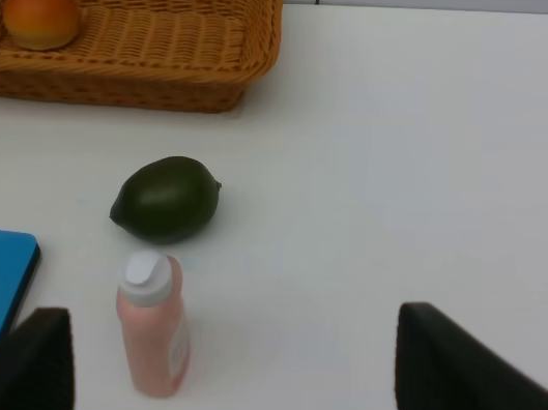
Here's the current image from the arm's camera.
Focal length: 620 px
Prompt: Tell me whether the whole avocado @ column 167, row 201 or the pink bottle @ column 150, row 306 is closer to the end effector's fingertips.
Response: the pink bottle

